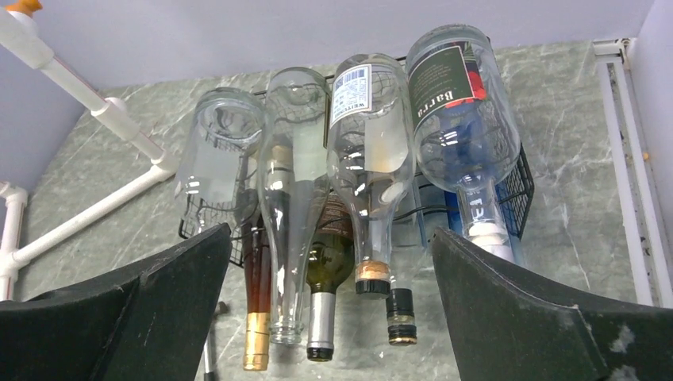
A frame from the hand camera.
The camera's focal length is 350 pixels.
Input: If the image were flipped so that left becomes right, which side of the dark wine bottle at (255,302) would the small black cap at (401,309) be on, right or left?
Output: left
Input: Which horizontal direction in the camera image points from the dark wine bottle at (255,302) toward the small black cap at (401,309): right or left?
Output: right
